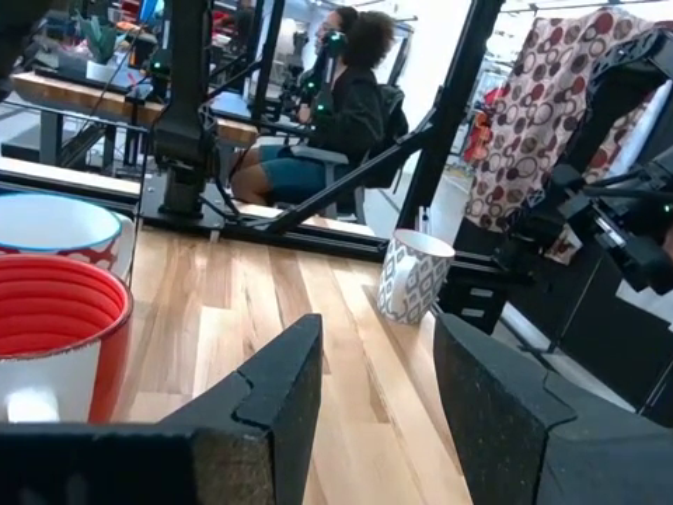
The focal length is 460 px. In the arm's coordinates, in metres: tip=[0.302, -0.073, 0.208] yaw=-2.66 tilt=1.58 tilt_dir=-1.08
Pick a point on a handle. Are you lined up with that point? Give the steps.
Handle: pixel (34, 407)
Going straight down, the gripper lands: below the picture
Gap right in the picture ≈ -0.107 m
Gap up in the picture ≈ 0.040 m
Picture right, in the arm's axes = (cos(yaw), sin(yaw)) = (cos(-2.66), sin(-2.66)) = (-0.886, -0.463)
Picture up, in the arm's axes = (-sin(yaw), cos(yaw)) = (0.463, -0.886)
Move = gap right × picture right + gap up × picture up = -0.107 × (-0.886, -0.463) + 0.040 × (0.463, -0.886) = (0.113, 0.014) m
Target = tip + move = (0.302, -0.073) + (0.113, 0.014) = (0.415, -0.059) m
Length of the move = √(0.113² + 0.014²) = 0.114 m
Lined up (within 0.02 m)? 0.114 ≥ 0.02, so no
